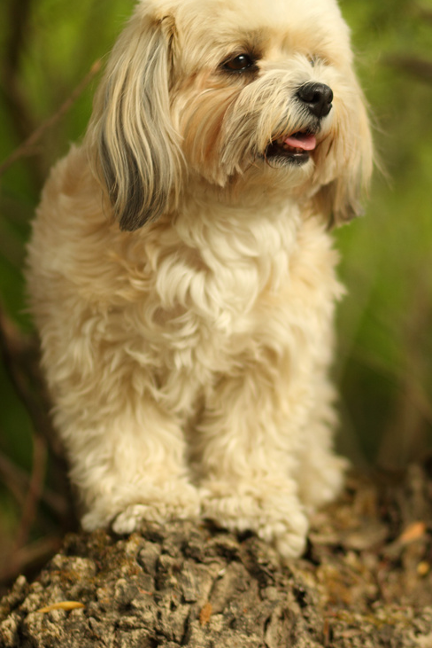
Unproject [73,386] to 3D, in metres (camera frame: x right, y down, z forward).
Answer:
(-0.40, 0.18, 2.24)

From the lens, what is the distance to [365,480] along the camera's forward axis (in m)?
2.94

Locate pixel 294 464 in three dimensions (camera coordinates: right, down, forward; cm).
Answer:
(26, 46, 255)

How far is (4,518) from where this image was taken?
5956 millimetres

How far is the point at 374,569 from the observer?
7.60 ft

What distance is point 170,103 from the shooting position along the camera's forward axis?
82.3 inches

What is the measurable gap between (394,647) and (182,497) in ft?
2.20

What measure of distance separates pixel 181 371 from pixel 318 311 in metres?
0.45

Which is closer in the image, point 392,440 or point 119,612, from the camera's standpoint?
point 119,612

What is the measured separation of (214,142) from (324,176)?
1.11 ft

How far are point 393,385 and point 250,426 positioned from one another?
4763mm

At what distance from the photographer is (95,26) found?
5.19 m

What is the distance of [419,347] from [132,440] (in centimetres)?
432

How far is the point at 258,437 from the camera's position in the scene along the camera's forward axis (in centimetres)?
237

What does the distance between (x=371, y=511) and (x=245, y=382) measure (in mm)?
682

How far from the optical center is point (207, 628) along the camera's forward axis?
178cm

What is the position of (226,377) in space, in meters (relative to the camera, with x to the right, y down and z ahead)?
(0.03, 0.16, 2.34)

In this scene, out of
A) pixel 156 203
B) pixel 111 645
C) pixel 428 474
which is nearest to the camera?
pixel 111 645

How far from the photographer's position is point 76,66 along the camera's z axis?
5374 millimetres

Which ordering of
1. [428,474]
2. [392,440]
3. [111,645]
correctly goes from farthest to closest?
[392,440] → [428,474] → [111,645]

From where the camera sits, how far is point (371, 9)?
14.2ft

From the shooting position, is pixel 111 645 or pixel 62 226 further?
pixel 62 226

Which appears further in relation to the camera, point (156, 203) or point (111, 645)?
point (156, 203)
